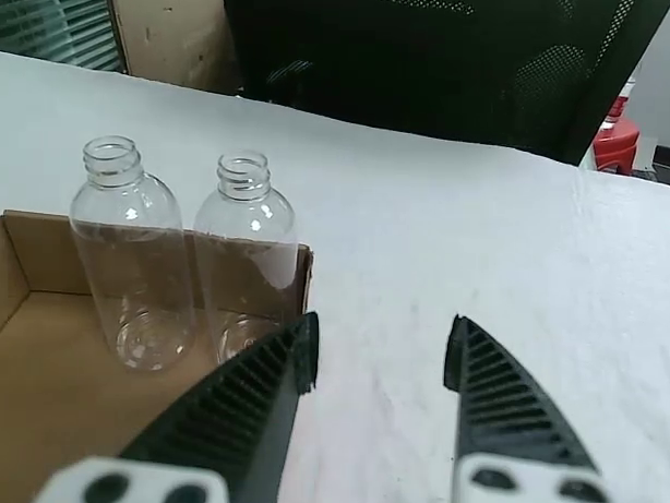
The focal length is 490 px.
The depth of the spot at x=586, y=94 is 19 in.
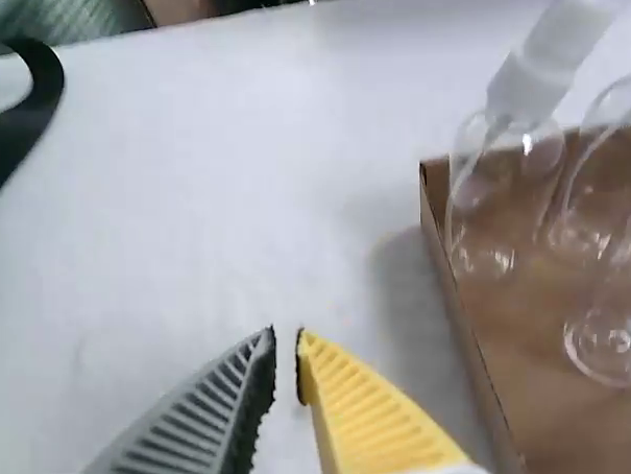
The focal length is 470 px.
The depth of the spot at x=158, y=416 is 4 in.
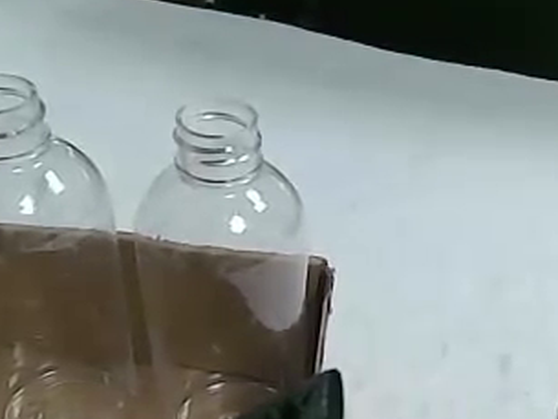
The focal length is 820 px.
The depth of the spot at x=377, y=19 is 24 in.
